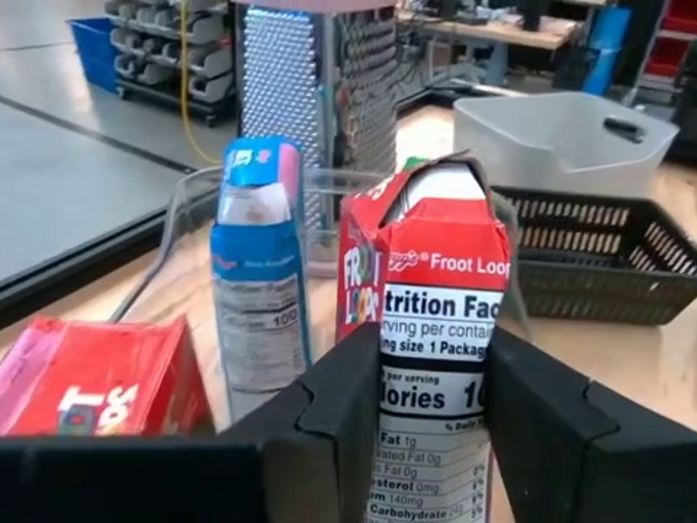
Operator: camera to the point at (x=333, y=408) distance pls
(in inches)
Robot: 2.6 inches.
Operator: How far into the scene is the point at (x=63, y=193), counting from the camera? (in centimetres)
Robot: 220.7 centimetres.
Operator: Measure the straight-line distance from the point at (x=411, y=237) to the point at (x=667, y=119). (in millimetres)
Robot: 654 millimetres.
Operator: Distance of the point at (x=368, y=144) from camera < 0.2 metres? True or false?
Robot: False.
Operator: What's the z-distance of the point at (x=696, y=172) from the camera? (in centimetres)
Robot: 55.4 centimetres.
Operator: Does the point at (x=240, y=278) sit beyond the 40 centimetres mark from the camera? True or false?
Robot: False.
